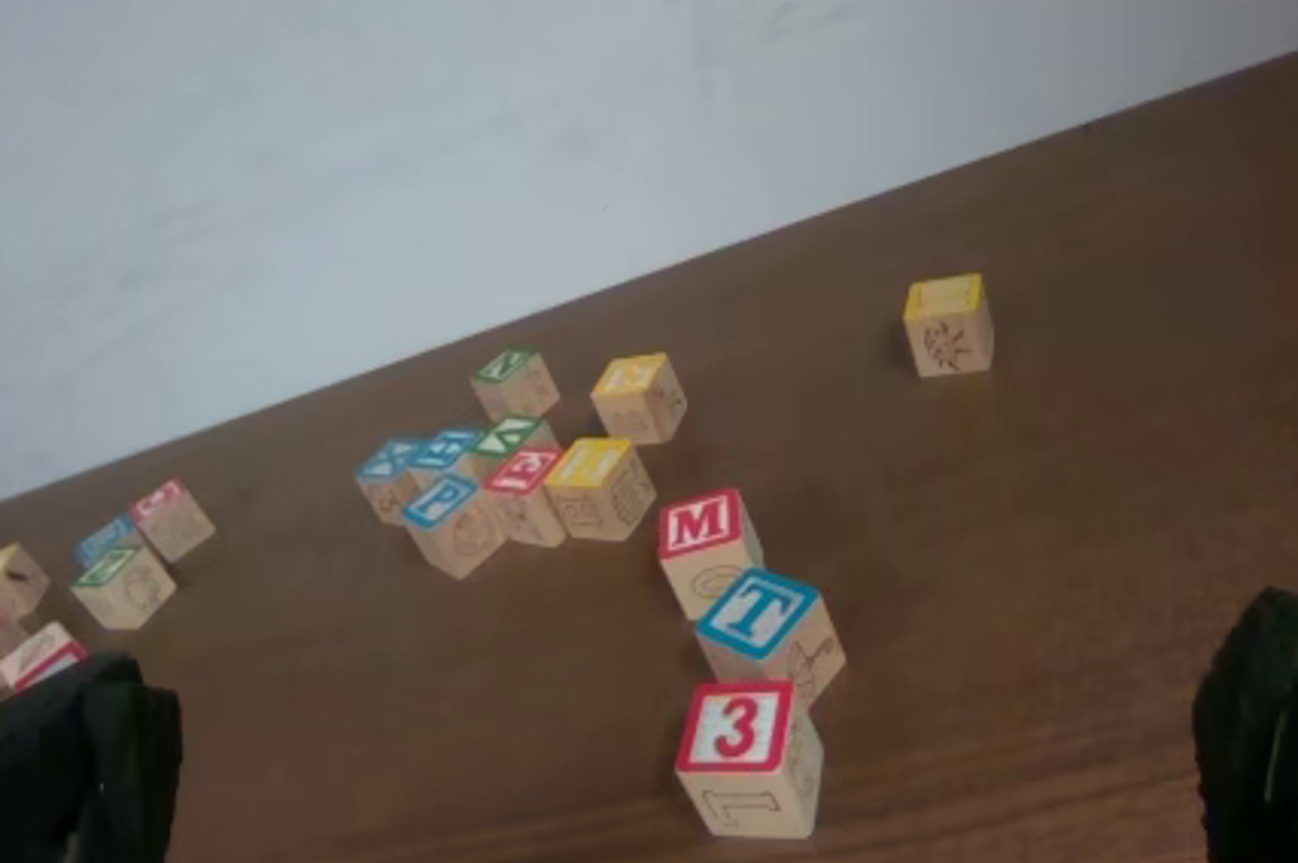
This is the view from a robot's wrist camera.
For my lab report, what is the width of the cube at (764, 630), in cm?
3.2 cm
